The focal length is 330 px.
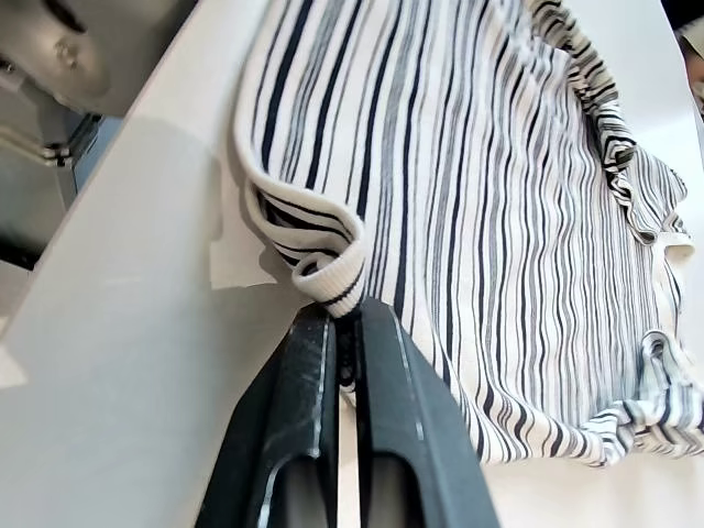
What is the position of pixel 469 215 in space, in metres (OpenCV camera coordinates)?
(0.057, -0.033, 0.162)

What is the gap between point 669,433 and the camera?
23.3cm

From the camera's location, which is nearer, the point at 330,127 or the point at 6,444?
the point at 6,444

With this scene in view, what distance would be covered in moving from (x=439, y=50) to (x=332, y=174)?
0.105 metres

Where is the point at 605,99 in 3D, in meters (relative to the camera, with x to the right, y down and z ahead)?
(0.207, -0.150, 0.271)

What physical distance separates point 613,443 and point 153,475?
9.18 inches

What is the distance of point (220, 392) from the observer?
9.5 cm

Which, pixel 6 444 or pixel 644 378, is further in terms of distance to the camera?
pixel 644 378

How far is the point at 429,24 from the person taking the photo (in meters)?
0.162

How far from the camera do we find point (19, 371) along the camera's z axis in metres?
0.079

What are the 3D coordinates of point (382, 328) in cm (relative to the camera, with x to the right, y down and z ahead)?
(0.7, 1.0, 7.4)

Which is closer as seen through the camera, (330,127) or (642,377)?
(330,127)

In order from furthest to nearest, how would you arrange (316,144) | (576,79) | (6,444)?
(576,79)
(316,144)
(6,444)

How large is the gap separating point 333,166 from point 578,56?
0.879 feet

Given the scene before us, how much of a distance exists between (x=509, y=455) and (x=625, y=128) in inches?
11.37

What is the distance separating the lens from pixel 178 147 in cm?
9.5

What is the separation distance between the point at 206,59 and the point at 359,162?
56 millimetres

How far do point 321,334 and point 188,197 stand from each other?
58mm

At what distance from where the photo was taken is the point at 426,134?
0.486 ft

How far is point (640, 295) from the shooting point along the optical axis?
292 mm

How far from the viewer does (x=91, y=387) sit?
0.085 metres

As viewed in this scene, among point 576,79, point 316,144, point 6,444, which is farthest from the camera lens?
point 576,79

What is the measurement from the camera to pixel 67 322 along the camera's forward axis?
0.277ft
